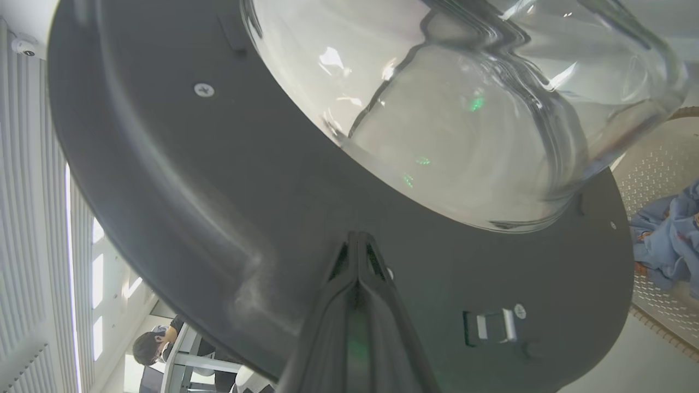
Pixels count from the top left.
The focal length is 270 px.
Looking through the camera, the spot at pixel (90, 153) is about 9.8 cm away.
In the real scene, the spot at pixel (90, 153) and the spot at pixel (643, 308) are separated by 48.9 cm, point to point.
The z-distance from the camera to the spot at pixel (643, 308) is 28.5 cm.
